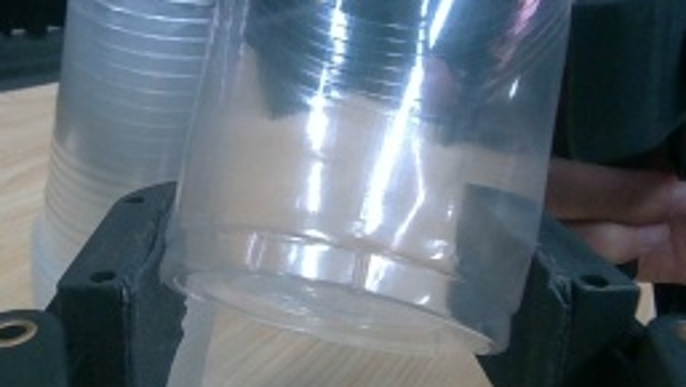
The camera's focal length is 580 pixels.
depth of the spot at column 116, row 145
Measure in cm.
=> 16.3 cm.
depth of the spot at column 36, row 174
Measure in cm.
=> 38.7 cm.
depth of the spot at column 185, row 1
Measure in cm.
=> 15.4 cm.
